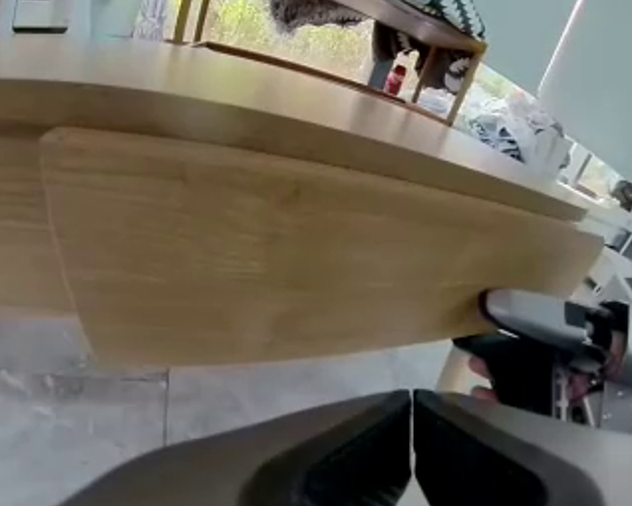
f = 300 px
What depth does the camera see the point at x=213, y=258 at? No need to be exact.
124mm
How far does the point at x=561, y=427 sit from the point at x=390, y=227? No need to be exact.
105mm
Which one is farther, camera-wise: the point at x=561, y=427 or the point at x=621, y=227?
the point at x=621, y=227
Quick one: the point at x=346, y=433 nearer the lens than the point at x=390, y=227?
yes
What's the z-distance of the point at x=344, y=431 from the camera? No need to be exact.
79mm
